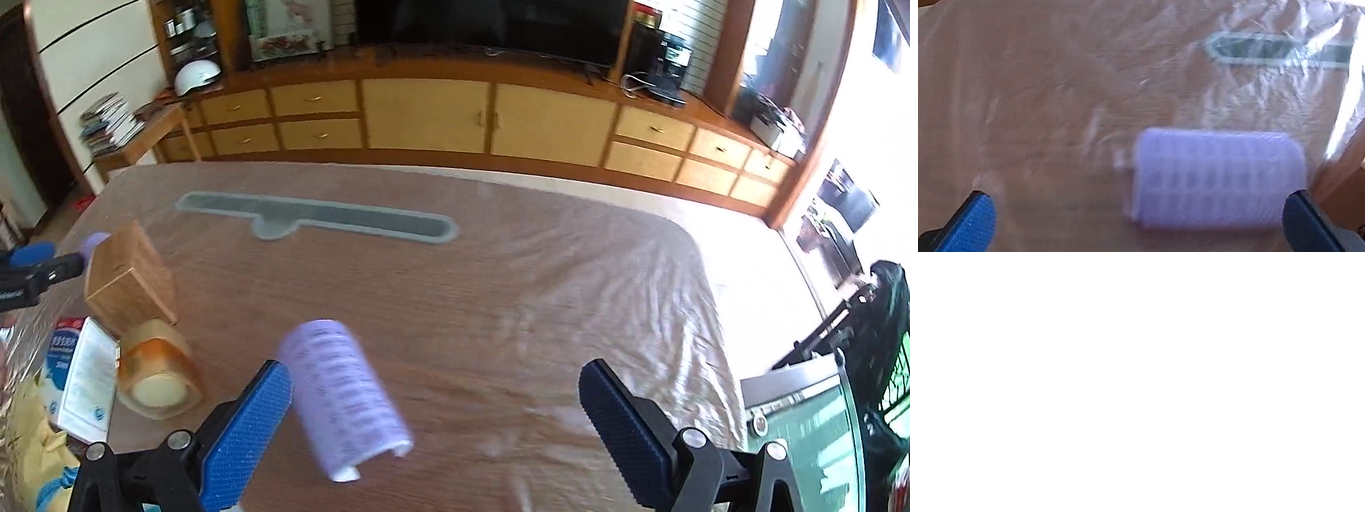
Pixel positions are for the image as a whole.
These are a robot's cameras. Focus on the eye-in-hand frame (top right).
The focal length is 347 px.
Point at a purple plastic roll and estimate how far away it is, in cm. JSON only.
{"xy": [1218, 185], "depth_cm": 12.9}
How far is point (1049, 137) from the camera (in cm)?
17.1
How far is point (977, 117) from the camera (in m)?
0.176
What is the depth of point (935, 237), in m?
0.078
